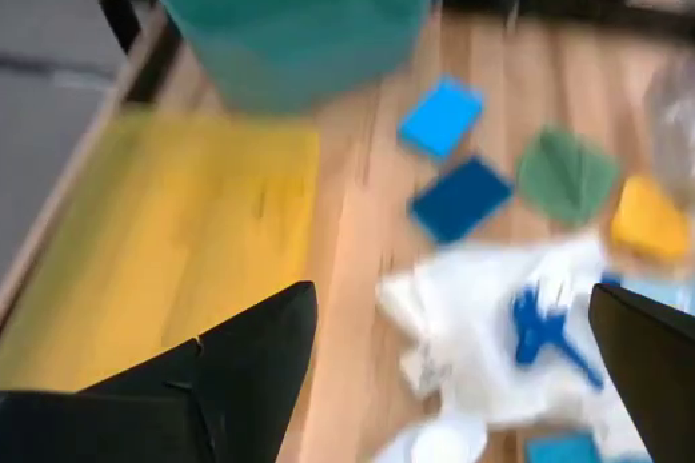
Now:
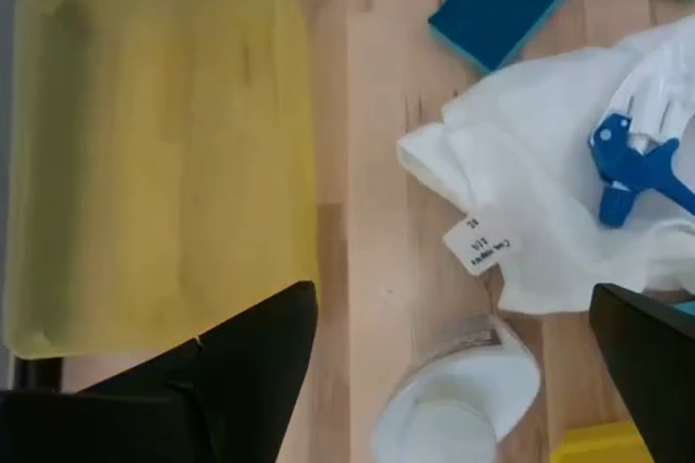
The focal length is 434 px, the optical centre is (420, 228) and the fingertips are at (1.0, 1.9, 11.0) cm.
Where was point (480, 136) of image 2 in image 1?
[439, 288]
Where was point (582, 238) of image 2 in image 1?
[503, 371]
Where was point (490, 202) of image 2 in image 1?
[441, 336]
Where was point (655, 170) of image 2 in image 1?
[552, 332]
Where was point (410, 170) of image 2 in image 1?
[383, 304]
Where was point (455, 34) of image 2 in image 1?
[425, 215]
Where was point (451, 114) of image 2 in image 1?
[419, 269]
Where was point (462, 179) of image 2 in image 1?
[422, 316]
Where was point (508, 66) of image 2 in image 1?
[456, 245]
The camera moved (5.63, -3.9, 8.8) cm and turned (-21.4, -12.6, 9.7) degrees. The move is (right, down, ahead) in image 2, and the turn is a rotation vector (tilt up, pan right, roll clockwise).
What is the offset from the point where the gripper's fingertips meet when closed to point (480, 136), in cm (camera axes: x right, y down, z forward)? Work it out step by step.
Same point in image 1: (439, 288)
Lens distortion: small
Without the rotation = (439, 288) rotated by (21.4, 12.6, -9.7) degrees = (535, 110)
Shift in x = 535 - 480 = 55 px
Pixels from centre = 535 - 420 = 115 px
Depth = (focal length * move right - pixels from centre * move ahead) / shift = (434 * 5.63 - 115 * 8.8) / 55 = (2443.42 - 1012) / 55 = 1431.42 / 55 = 26.0 cm
Right of the camera = (x - centre x) * depth / focal length = (480 - 420) * 26.0 / 434 = 3.6 cm
Down from the camera = (y - centre y) * depth / focal length = (136 - 228) * 26.0 / 434 = -5.5 cm
Offset = (right, down, depth) - fingertips = (3.6, -5.5, 26.0) - (1.0, 1.9, 11.0) = (2.6, -7.4, 15.0) cm
Between the fingers? no
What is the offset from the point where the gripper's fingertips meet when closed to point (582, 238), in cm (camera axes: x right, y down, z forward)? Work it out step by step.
Same point in image 1: (503, 371)
Lens distortion: small
Without the rotation = (503, 371) rotated by (21.4, 12.6, -9.7) degrees = (613, 184)
Shift in y = 184 - 238 = -54 px
Pixels from centre = 184 - 228 = -44 px
Depth = (focal length * move down - pixels from centre * move ahead) / shift = (434 * (-3.9) - (-44) * 8.8) / (-54) = (-1692.6 - (-387.2)) / (-54) = -1305.4 / (-54) = 24.2 cm
Right of the camera = (x - centre x) * depth / focal length = (582 - 420) * 24.2 / 434 = 9.0 cm
Down from the camera = (y - centre y) * depth / focal length = (238 - 228) * 24.2 / 434 = 0.6 cm
Offset = (right, down, depth) - fingertips = (9.0, 0.6, 24.2) - (1.0, 1.9, 11.0) = (8.0, -1.3, 13.2) cm
Between the fingers? no
